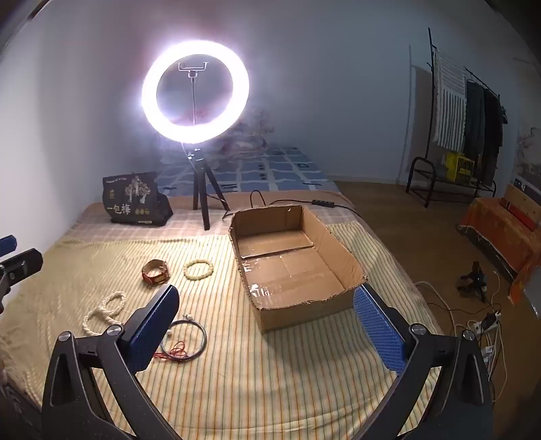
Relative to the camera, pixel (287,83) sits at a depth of 1400 mm.
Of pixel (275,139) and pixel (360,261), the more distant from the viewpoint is pixel (275,139).
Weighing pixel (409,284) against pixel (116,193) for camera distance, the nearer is pixel (409,284).
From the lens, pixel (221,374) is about 208 mm away.
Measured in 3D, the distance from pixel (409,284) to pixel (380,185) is 1751 mm.
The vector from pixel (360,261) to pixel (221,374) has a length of 324 mm.
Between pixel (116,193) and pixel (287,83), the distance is 1518 mm.
